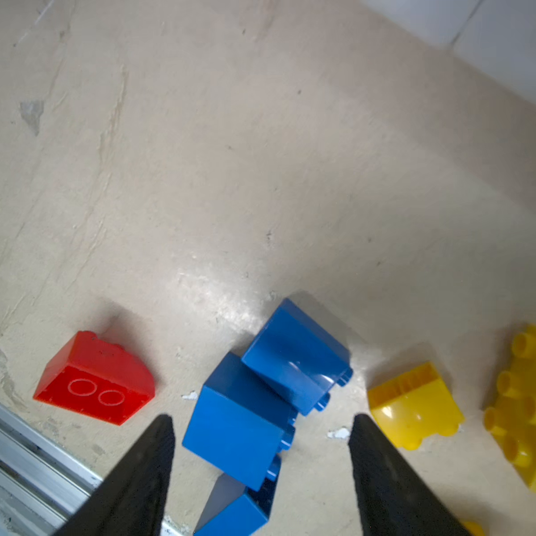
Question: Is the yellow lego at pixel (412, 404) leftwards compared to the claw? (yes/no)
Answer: no

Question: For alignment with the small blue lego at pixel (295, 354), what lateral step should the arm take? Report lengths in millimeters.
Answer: right: 16 mm

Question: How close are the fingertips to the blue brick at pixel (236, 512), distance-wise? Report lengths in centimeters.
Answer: 6.8 cm

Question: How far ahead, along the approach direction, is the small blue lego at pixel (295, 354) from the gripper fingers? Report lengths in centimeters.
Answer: 4.1 cm

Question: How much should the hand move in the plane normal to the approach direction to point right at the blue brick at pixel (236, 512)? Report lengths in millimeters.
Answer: left: 11 mm and down: 66 mm

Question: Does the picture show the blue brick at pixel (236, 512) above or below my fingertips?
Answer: below

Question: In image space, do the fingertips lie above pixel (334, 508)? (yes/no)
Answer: yes

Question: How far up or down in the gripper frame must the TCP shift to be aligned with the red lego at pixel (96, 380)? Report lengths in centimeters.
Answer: down: 3.1 cm

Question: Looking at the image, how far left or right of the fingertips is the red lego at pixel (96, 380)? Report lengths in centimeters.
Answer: left: 8.3 cm

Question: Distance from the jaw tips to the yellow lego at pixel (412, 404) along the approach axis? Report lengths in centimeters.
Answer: 2.5 cm

